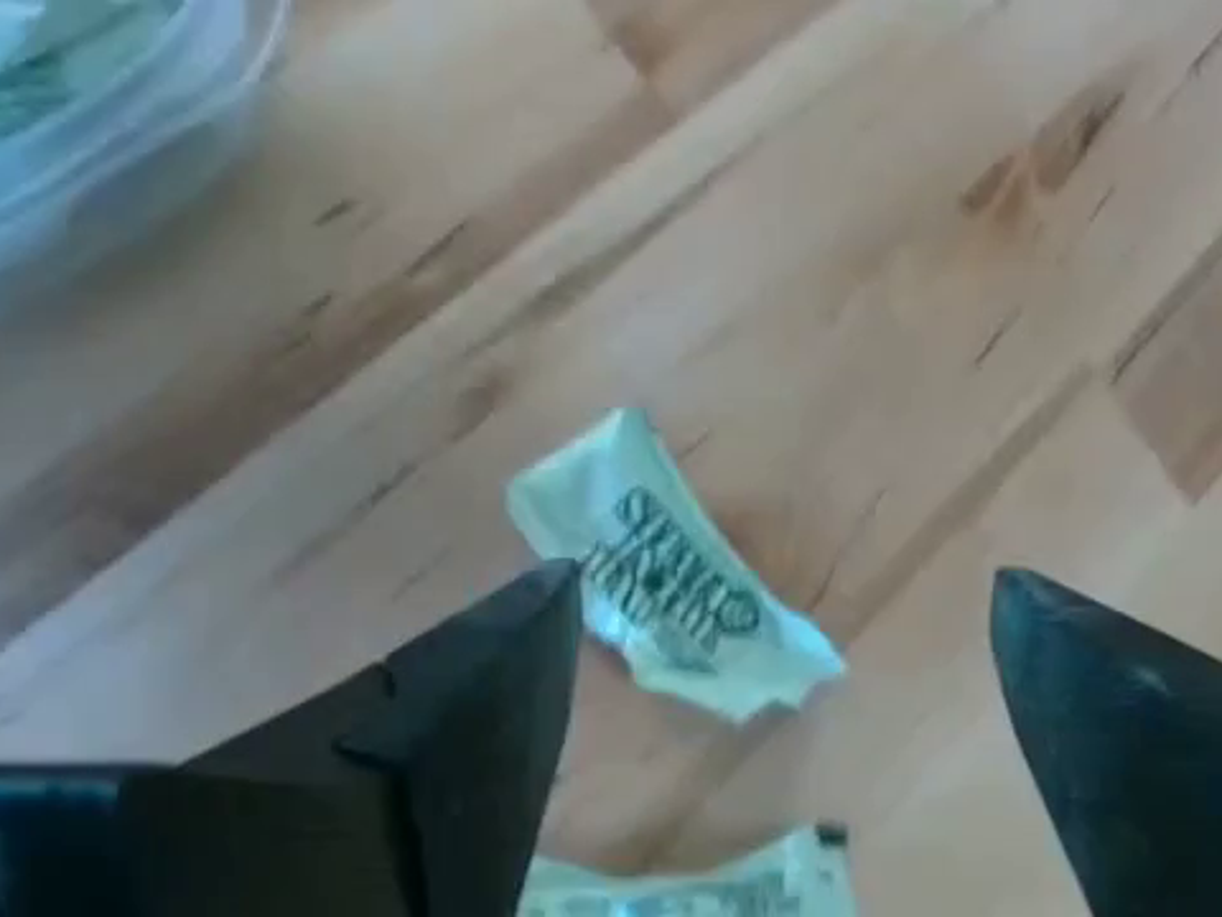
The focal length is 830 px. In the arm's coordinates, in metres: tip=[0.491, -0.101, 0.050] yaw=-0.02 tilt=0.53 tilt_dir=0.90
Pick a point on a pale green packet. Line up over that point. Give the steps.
Pale green packet: at (721, 648)
Spot straight below the gripper: (705, 588)
Error right in the image ≈ 0.003 m
Error up in the image ≈ -0.011 m
Image right, in the arm's axes = (cos(yaw), sin(yaw)) = (cos(-0.02), sin(-0.02)) = (1.000, -0.020)
Image up, in the arm's axes = (-sin(yaw), cos(yaw)) = (0.020, 1.000)
Move = error right × image right + error up × image up = 0.003 × (1.000, -0.020) + (-0.011) × (0.020, 1.000) = (0.003, -0.011) m
Goal = tip + move = (0.491, -0.101) + (0.003, -0.011) = (0.494, -0.112) m
Distance to move = √(0.003² + (-0.011)²) = 0.011 m
Lined up already (within 0.02 m)? 0.011 < 0.02, so yes
